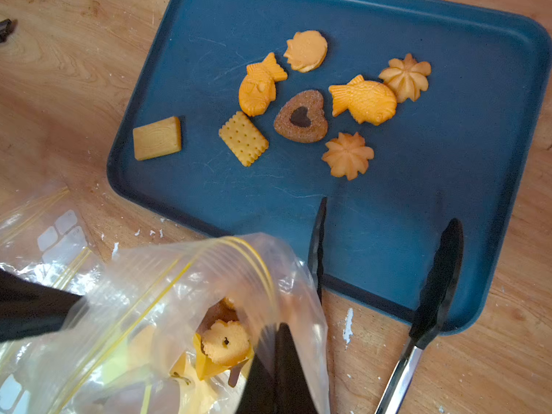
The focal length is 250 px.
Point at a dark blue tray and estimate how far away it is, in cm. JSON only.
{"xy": [426, 182], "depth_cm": 22.2}
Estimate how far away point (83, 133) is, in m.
0.30
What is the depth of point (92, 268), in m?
0.28
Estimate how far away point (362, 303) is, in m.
0.21
